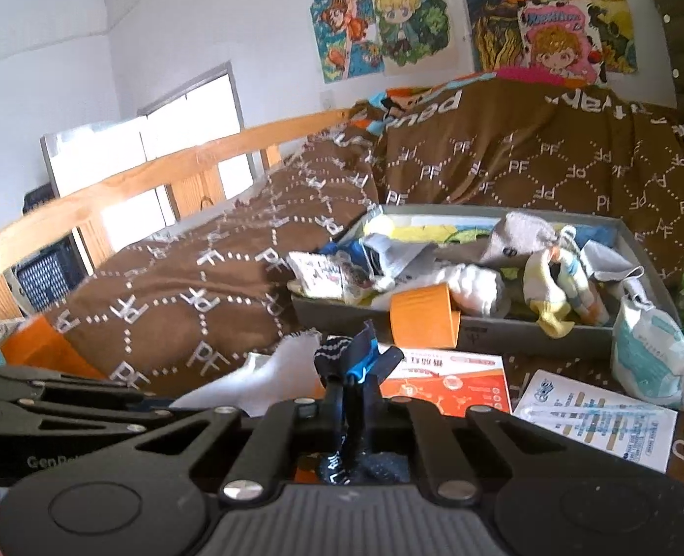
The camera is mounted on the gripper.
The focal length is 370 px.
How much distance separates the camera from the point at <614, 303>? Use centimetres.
23.7 cm
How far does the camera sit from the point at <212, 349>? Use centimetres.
30.3 cm
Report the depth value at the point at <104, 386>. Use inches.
6.5 in
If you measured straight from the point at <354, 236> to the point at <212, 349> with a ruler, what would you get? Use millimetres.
226 mm
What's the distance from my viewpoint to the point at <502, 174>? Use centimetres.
52.6 cm
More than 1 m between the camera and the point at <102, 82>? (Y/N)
Y
